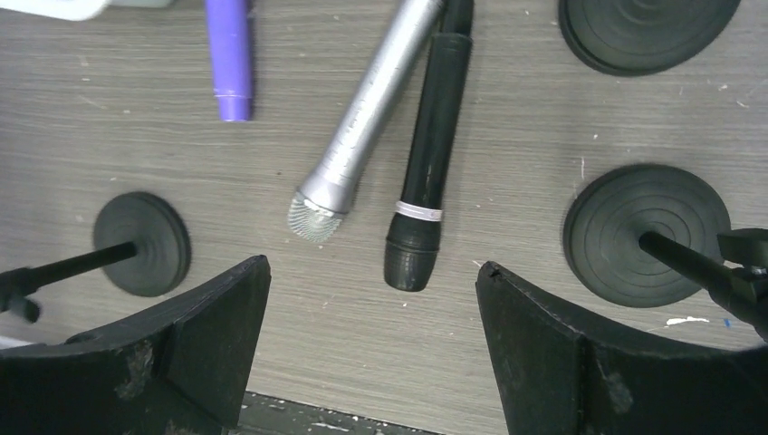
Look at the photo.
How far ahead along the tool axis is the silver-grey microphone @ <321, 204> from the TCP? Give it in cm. Roughly 13.1 cm.
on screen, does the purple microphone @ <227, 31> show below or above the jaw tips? The purple microphone @ <227, 31> appears above the jaw tips in the photo.
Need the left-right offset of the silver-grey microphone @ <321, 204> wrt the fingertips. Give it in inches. Approximately 1.7 in to the left.
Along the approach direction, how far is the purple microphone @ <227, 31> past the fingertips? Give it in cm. About 24.5 cm, forward only.
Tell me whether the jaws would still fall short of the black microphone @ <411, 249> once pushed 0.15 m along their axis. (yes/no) No
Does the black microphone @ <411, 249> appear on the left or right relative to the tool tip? Right, no doubt.
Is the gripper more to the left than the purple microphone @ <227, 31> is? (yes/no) No
